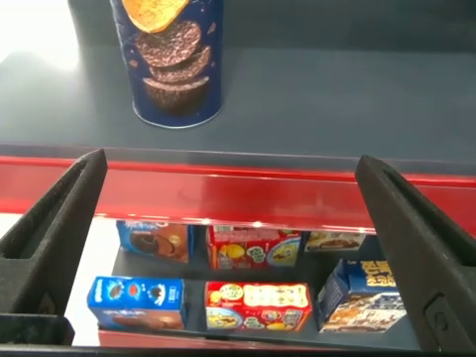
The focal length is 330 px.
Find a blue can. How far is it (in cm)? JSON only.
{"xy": [169, 29], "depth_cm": 17.5}
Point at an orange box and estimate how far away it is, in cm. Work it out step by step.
Pixel: (246, 305)
Edges: (205, 305), (312, 307)
Apparent size = √((312 − 205)² + (307 − 305)²) = 107 px
Actual size ≈ 15.3 cm
Distance = focal length × actual size ÷ apparent size = 330 × 15.3 ÷ 107 = 47.2 cm
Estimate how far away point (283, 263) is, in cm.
57.7
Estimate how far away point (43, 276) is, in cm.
7.8
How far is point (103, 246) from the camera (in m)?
0.635
